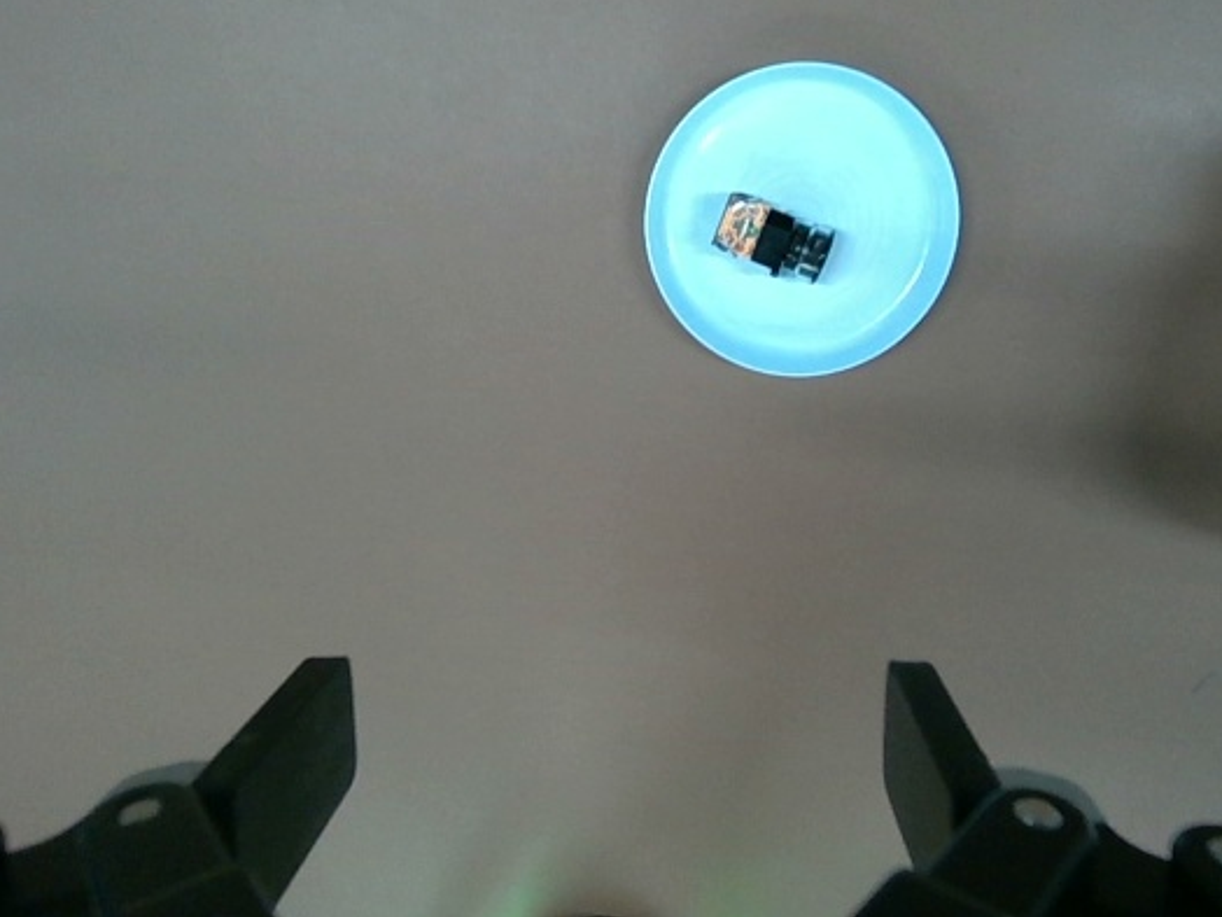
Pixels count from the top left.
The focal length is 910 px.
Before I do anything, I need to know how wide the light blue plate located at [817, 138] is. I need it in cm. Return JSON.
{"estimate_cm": 18.7}
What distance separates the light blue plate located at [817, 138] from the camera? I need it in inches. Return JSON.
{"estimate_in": 21.2}
